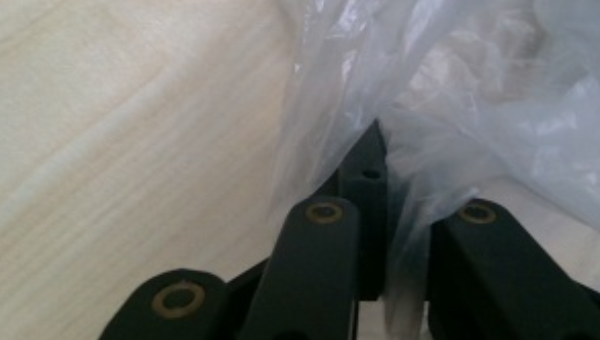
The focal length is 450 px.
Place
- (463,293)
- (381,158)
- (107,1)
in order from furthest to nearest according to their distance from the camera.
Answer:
1. (107,1)
2. (381,158)
3. (463,293)

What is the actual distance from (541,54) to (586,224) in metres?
0.04

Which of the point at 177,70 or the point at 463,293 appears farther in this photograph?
the point at 177,70

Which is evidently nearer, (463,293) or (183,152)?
(463,293)

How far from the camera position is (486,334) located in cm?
5.9

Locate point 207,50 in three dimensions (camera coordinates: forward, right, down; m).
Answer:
(0.117, -0.024, -0.031)

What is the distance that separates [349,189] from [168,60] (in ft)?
0.21

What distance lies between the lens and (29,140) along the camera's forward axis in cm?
11.9

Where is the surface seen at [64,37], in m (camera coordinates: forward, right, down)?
(0.118, -0.060, -0.034)

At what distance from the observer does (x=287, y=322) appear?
55 millimetres

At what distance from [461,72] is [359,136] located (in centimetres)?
3.2

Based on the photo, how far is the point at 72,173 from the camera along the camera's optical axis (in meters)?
0.12

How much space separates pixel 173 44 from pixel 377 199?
0.07 meters

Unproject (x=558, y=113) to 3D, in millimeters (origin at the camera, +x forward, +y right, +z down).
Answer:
(107, 66, -14)

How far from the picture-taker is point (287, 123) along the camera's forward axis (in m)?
0.10

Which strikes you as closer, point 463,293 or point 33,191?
point 463,293

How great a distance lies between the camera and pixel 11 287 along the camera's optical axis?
0.12 m

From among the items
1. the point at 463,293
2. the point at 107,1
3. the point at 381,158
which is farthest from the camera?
the point at 107,1

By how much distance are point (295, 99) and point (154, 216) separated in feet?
0.16

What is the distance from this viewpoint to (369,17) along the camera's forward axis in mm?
102

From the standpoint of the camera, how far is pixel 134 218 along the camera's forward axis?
119 mm

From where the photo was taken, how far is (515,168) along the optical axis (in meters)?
0.10

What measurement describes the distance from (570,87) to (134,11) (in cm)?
11.4
